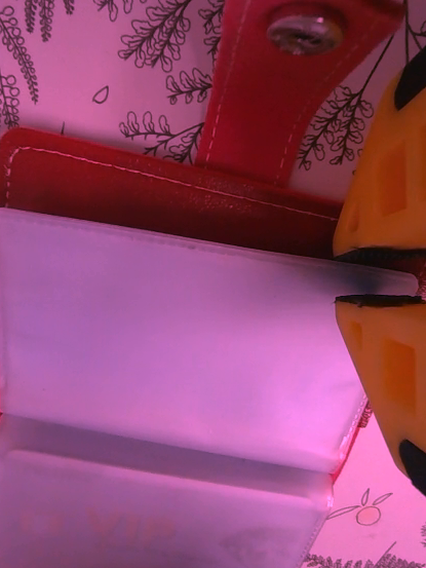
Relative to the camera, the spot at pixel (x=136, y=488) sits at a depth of 112 mm.
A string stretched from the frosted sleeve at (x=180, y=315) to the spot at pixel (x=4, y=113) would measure 59 mm.
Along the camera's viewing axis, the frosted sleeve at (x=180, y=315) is 90 mm out.
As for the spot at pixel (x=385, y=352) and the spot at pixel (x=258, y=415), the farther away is the spot at pixel (x=258, y=415).
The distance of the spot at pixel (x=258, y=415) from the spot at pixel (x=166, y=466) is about 29 mm.
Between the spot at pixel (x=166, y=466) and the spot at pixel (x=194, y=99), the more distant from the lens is the spot at pixel (x=166, y=466).
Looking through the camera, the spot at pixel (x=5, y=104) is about 85 mm away.
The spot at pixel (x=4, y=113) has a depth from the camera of 86 mm.
